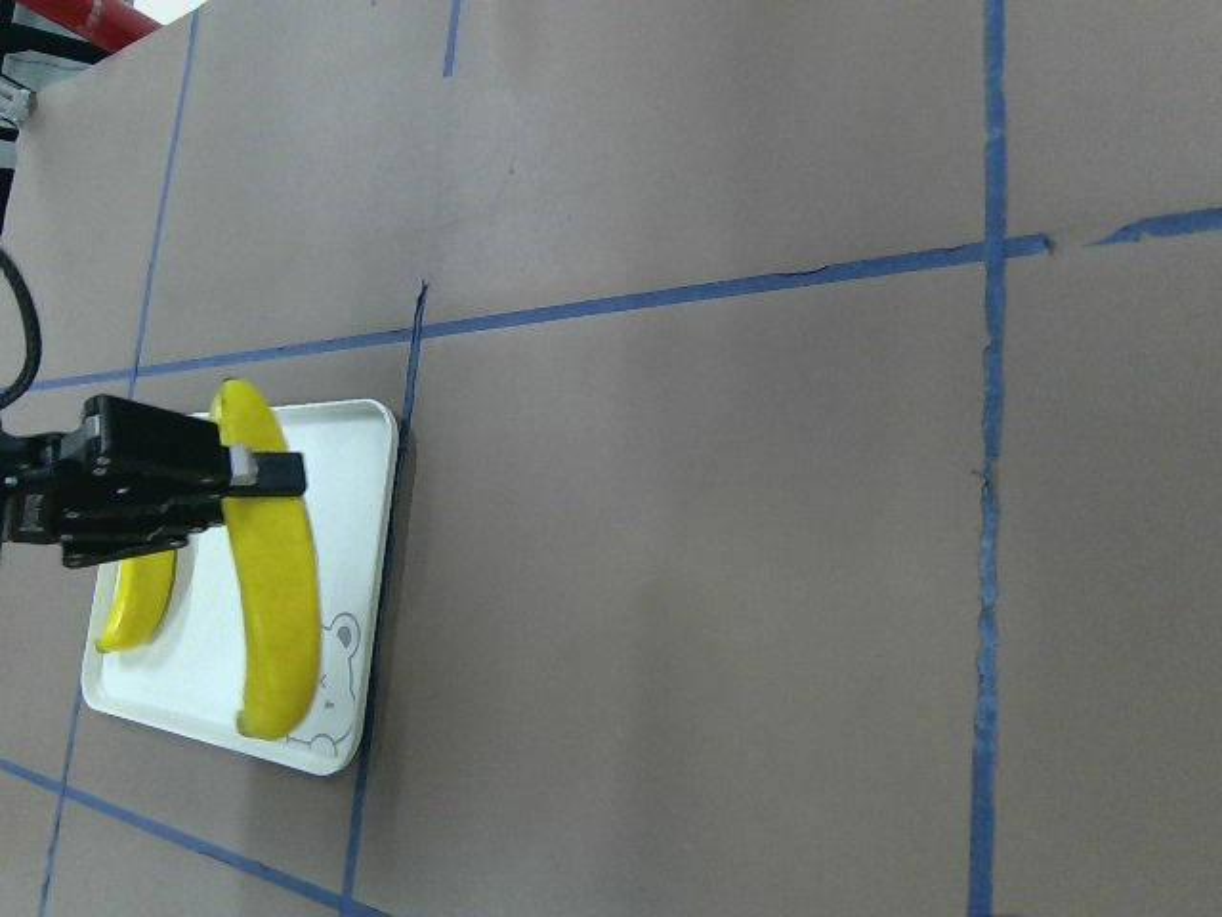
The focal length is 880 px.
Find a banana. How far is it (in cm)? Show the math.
Location: (146, 577)
Opposite edges: (116, 595), (165, 611)
Span in the image = √((165 - 116)² + (611 - 595)²) = 52 px
Actual span ≈ 4.1 cm
Distance = focal length · actual span / span in the image = 880 · 4.1 / 52 = 69.4 cm
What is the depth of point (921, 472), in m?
0.428
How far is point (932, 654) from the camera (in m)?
0.410
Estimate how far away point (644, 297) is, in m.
0.540
